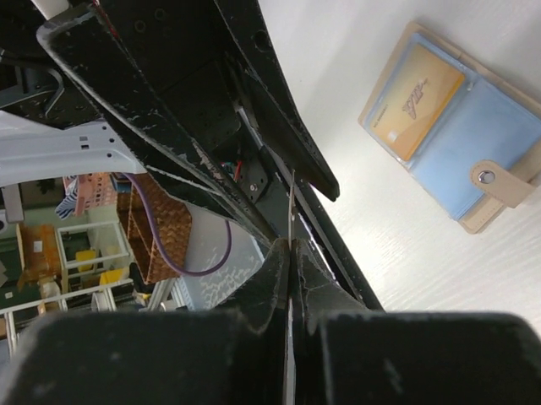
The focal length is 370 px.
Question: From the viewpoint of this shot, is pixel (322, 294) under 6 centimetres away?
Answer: No

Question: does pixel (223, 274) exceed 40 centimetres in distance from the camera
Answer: Yes

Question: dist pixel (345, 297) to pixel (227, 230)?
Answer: Best guess: 54.3 centimetres.

